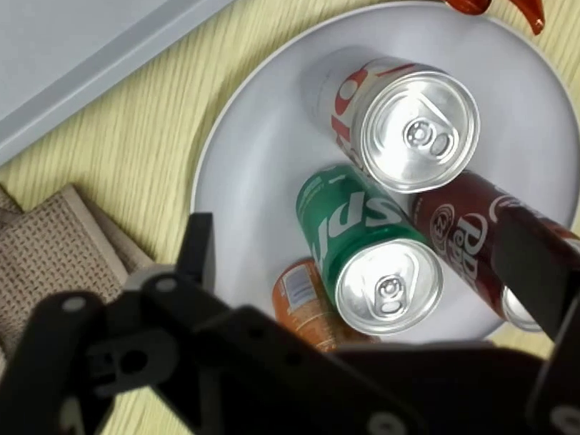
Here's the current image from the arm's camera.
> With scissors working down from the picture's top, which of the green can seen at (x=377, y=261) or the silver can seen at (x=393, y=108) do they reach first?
the silver can
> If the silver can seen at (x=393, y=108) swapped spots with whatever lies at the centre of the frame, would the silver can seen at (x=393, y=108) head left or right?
left
